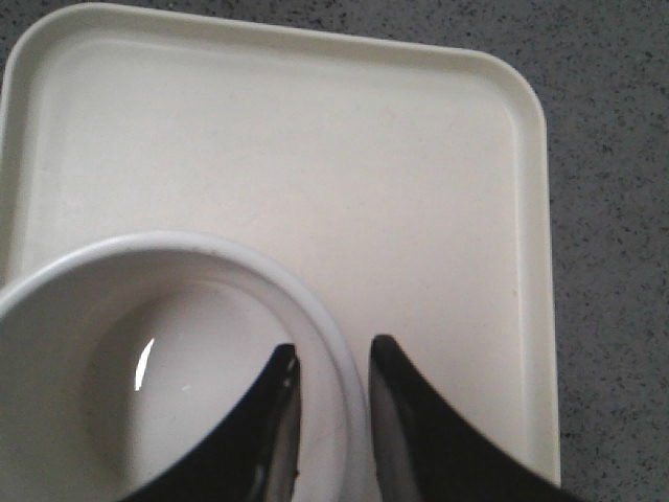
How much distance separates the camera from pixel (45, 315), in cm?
13.9 cm
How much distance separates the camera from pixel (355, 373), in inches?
5.0 in
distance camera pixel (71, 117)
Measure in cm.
20.4 cm
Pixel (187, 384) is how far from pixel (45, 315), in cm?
6.7 cm
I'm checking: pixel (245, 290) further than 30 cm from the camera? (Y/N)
N
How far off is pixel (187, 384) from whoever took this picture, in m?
0.193 m
